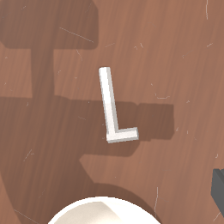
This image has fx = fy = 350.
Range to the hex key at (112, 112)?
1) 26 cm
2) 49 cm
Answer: 1
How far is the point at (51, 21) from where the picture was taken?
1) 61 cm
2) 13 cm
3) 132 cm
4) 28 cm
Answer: 4
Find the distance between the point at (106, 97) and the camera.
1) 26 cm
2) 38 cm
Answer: 1
